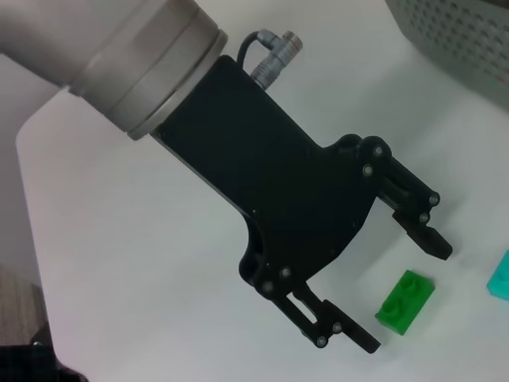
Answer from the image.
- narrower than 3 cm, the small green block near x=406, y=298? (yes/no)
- yes
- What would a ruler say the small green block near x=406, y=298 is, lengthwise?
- 3.2 cm
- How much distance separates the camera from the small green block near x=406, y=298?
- 31.1 cm
